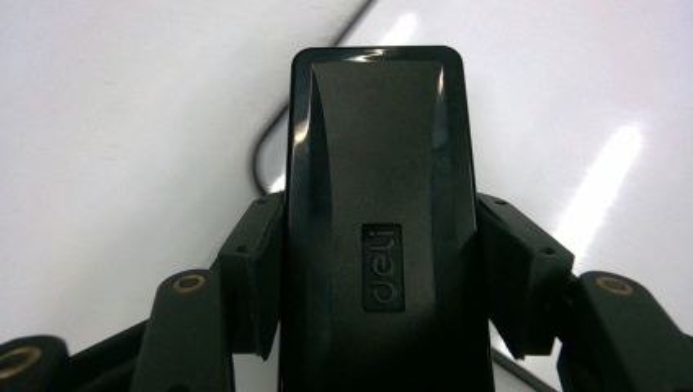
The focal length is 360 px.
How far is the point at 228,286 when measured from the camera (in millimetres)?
65

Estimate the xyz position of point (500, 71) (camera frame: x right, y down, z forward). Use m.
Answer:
(0.057, -0.046, 0.130)

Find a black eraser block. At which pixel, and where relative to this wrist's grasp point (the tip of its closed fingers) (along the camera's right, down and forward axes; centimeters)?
[380,213], offset (-0.2, -0.4, -3.3)

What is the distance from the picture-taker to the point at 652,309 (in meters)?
0.056

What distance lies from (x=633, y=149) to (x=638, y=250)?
0.114 feet

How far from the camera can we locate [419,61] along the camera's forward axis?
0.092 metres

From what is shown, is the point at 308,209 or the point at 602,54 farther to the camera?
the point at 602,54

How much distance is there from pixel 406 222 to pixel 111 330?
11.1 cm

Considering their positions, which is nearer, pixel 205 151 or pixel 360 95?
pixel 360 95

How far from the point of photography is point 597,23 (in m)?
0.132

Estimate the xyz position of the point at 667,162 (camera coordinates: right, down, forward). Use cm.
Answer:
(10.8, -1.1, 11.9)

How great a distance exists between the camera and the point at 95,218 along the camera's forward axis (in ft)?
0.431

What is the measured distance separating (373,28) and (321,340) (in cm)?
11.7

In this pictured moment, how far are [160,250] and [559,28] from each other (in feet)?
0.555

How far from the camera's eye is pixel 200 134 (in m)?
0.137

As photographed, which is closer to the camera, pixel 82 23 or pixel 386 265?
pixel 386 265

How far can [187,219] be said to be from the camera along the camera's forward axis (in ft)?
0.423

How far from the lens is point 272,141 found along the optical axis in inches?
5.17
